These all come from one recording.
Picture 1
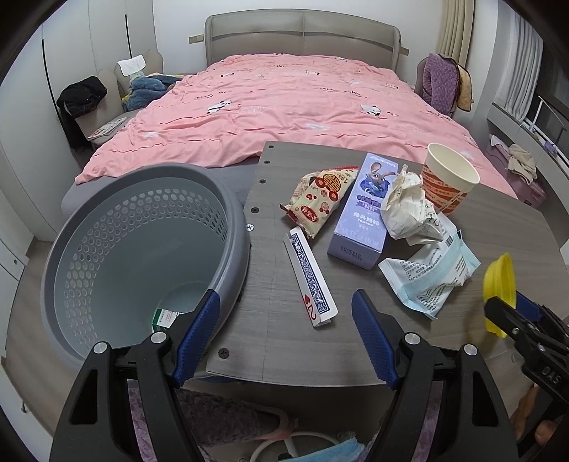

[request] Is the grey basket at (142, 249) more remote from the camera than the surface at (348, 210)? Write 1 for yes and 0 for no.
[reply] 1
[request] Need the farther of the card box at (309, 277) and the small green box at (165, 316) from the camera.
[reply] the small green box
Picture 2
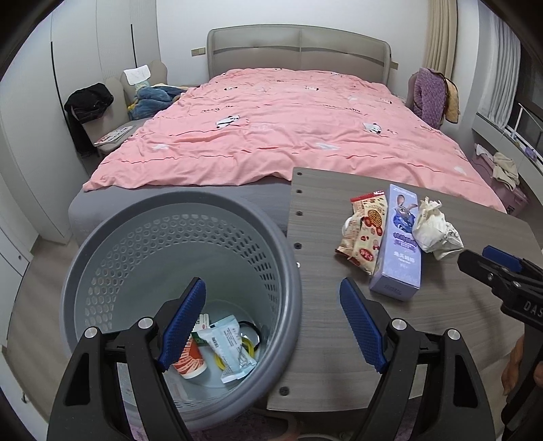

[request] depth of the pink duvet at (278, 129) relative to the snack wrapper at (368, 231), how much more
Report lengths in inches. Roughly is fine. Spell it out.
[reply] sixteen inches
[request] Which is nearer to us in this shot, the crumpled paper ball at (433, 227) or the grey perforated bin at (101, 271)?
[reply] the crumpled paper ball
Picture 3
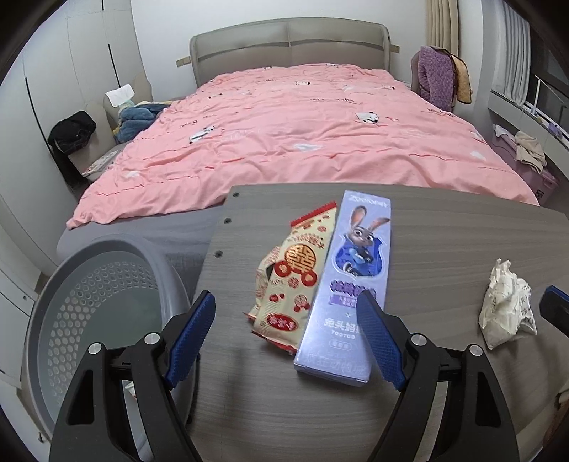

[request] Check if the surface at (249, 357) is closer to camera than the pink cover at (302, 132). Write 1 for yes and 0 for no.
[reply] 1
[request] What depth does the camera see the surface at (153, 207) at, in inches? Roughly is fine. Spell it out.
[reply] eighteen inches
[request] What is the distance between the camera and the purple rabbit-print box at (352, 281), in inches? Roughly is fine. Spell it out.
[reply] five inches
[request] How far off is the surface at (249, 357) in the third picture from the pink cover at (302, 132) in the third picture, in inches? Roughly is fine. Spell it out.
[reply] twenty-three inches
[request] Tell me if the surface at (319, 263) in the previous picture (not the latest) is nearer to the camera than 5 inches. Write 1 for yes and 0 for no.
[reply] 0
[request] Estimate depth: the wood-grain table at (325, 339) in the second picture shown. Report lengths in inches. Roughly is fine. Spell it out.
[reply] six inches
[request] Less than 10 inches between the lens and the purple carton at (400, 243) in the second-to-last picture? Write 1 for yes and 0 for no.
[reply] 1
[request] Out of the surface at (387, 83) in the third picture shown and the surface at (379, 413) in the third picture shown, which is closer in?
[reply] the surface at (379, 413) in the third picture shown
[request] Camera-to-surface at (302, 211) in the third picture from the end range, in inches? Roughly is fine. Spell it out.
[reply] eight inches
